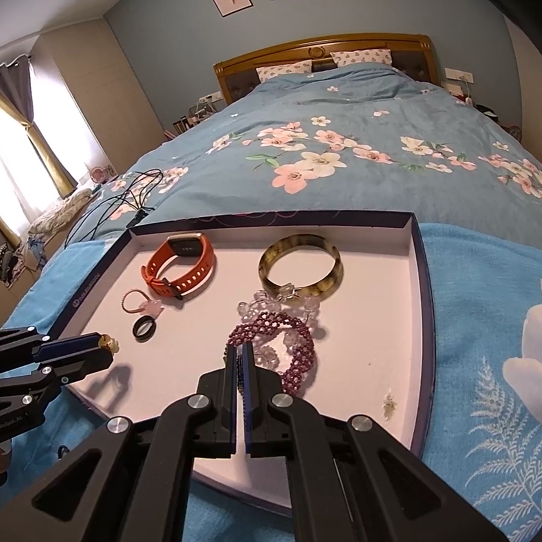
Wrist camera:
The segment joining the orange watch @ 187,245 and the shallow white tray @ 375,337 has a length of 17.5 cm.
